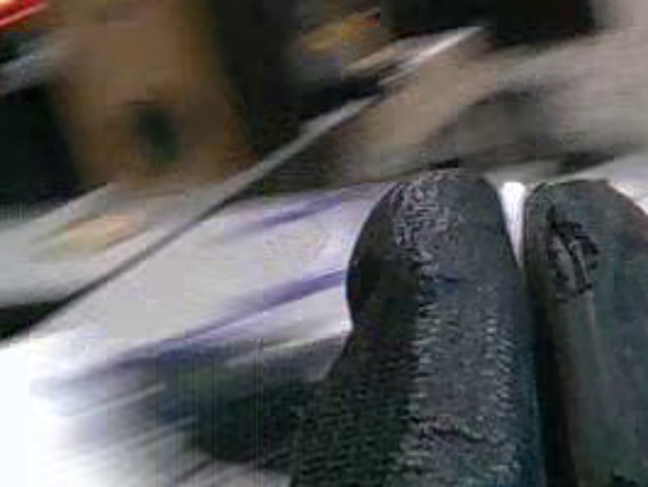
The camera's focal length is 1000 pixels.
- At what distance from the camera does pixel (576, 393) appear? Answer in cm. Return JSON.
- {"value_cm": 6.6}
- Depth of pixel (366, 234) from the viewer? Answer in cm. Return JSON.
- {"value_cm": 8.7}
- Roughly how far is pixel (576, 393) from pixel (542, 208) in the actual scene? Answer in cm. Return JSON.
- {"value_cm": 2.4}
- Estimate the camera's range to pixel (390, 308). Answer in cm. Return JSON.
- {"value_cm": 7.2}
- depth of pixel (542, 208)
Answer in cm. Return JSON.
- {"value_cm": 8.5}
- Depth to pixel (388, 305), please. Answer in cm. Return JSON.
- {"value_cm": 7.3}
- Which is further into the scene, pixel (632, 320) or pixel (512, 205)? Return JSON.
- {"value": "pixel (512, 205)"}
